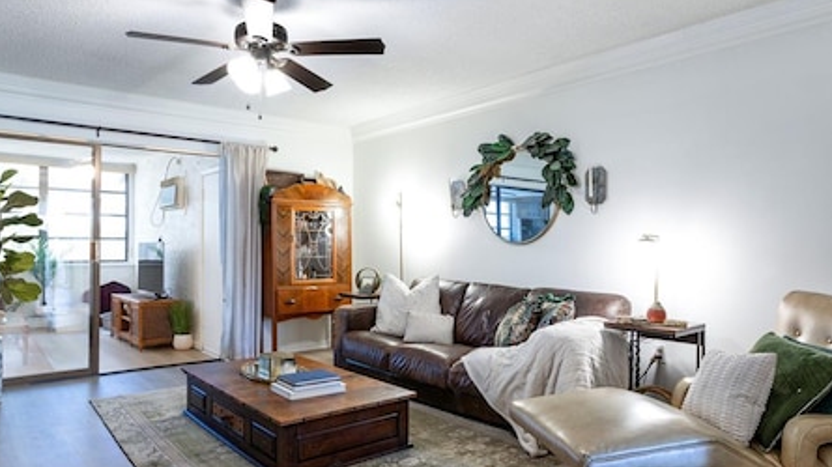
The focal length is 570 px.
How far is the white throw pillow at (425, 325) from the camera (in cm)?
448.0
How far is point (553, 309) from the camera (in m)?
3.756
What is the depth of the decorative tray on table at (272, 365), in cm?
343.8
